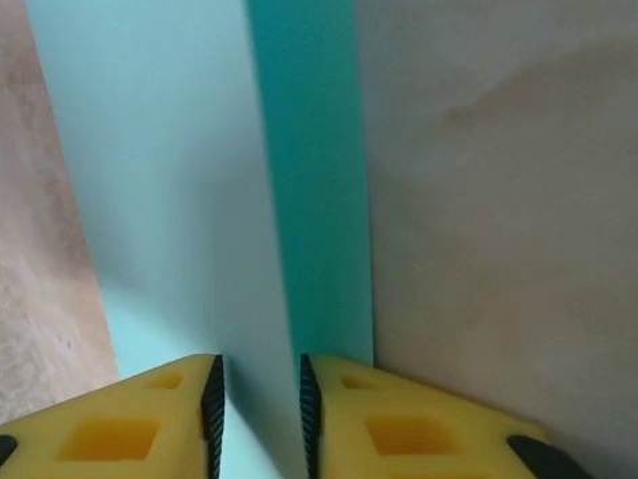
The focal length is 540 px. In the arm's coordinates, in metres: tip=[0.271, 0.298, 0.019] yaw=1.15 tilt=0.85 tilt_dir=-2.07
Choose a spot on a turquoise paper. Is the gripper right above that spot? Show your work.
Turquoise paper: pixel (165, 8)
Spot straight below the gripper: (274, 372)
Error right in the picture ~ -0.028 m
Error up in the picture ~ 0.060 m
Picture right, in the arm's axes = (cos(yaw), sin(yaw)) = (cos(1.15), sin(1.15)) = (0.408, 0.913)
Picture up, in the arm's axes = (-sin(yaw), cos(yaw)) = (-0.913, 0.408)
Move = error right * picture right + error up * picture up = -0.028 * (0.408, 0.913) + 0.060 * (-0.913, 0.408) = (-0.066, -0.001) m
Target = tip + move = (0.271, 0.298) + (-0.066, -0.001) = (0.205, 0.297) m
Length of the move = sqrt((-0.066)**2 + (-0.001)**2) = 0.066 m
Lined up (within 0.02 m)? 0.066 >= 0.02, so no
